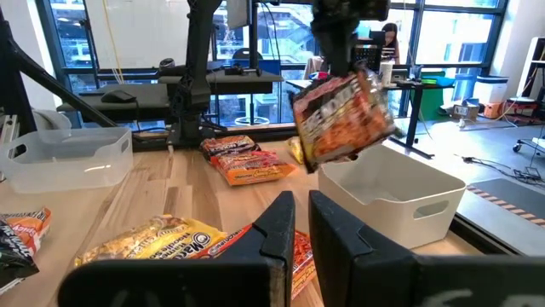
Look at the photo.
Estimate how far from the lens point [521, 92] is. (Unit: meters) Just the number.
4.570
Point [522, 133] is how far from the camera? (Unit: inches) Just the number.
154.5
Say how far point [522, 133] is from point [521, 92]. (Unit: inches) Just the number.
44.3
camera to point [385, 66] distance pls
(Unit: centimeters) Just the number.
250.4
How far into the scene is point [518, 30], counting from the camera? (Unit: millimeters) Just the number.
4367
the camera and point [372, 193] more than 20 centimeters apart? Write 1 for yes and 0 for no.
1
